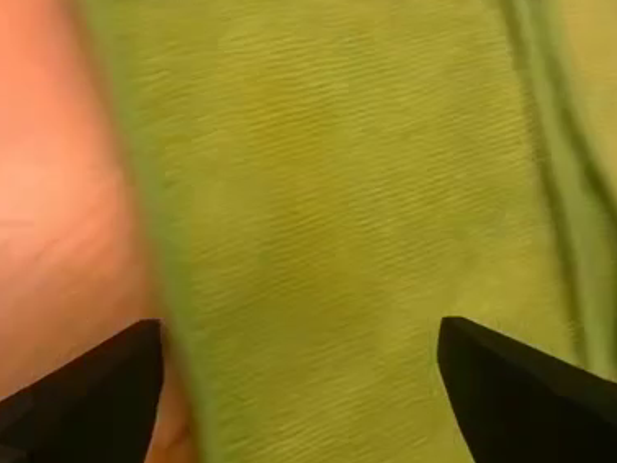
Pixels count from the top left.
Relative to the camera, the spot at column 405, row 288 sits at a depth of 12.2 cm.
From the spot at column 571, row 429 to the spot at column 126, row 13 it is 10.3 cm.
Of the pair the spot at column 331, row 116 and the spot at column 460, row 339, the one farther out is the spot at column 331, row 116.
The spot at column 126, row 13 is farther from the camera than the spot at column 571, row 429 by 3.2 cm.
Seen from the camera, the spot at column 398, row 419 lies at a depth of 11.7 cm.
